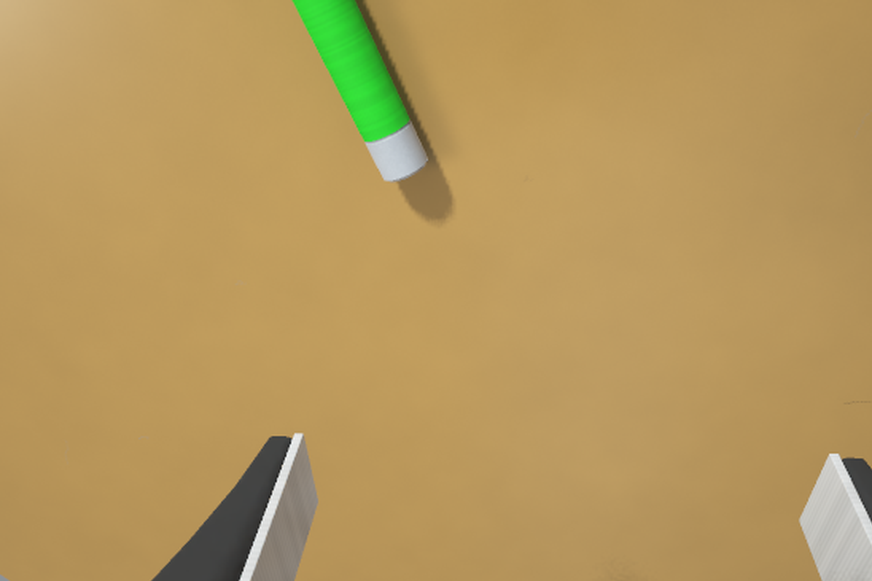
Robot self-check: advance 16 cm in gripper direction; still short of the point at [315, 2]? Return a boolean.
False
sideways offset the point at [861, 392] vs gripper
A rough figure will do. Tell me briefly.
Best guess: 13 cm to the right.
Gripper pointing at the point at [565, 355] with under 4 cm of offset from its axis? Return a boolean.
False
